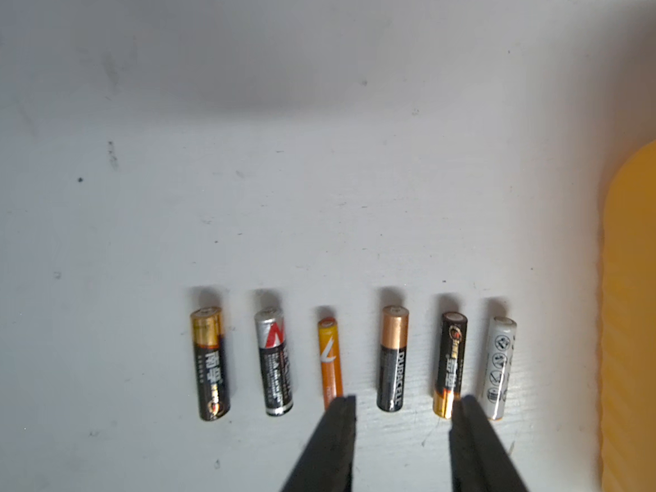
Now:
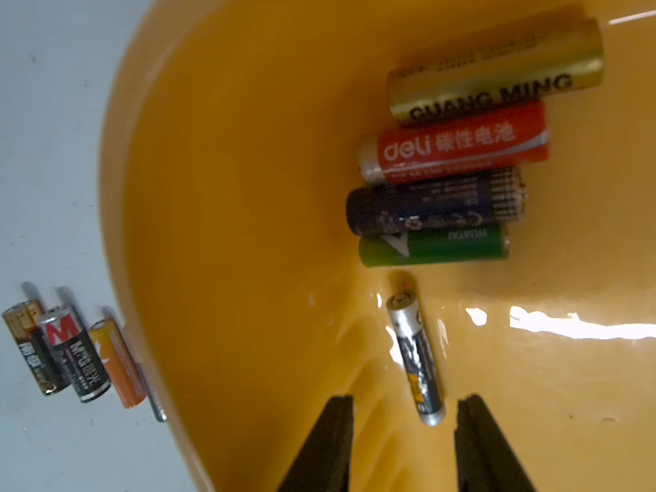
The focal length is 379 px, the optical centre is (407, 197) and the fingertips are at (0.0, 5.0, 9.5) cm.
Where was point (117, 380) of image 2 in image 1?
[335, 385]
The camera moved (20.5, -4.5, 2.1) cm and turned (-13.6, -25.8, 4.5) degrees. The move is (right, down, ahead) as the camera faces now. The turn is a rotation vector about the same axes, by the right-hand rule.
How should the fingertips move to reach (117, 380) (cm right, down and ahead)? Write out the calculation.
Match in image 1: (335, 385)
Lens distortion: small
Without the rotation = (335, 385) rotated by (13.6, 25.8, -4.5) degrees = (519, 283)
Shift in x = 519 − 117 = 402 px
Pixels from centre = 519 − 407 = 112 px
Depth = (focal length × move right − pixels from centre × move ahead) ÷ shift = (379 × 20.5 − 112 × 2.1) ÷ 402 = (7769.5 − 235.2) ÷ 402 = 7534.3 ÷ 402 = 18.7 cm
Right of the camera ≈ -14.4 cm
Down from the camera ≈ 8.5 cm
Offset = (right, down, depth) − fingertips = (-14.4, 8.5, 18.7) − (0.0, 5.0, 9.5) = (-14.4, 3.5, 9.2) cm
Between the fingers? no
